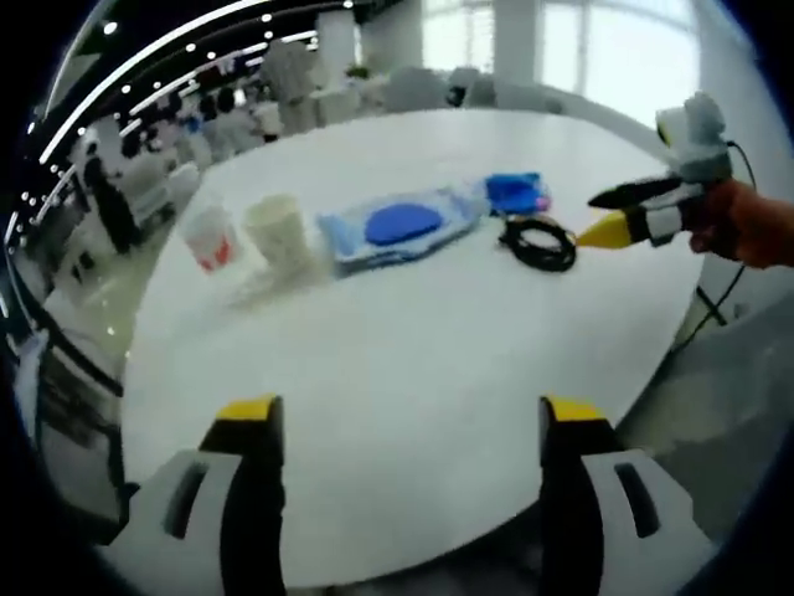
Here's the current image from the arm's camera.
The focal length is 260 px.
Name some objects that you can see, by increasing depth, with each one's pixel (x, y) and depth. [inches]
- beige paper cup: [274, 225]; 9.6 in
- coiled black cable: [561, 258]; 11.6 in
- blue wet wipes pack: [397, 229]; 13.2 in

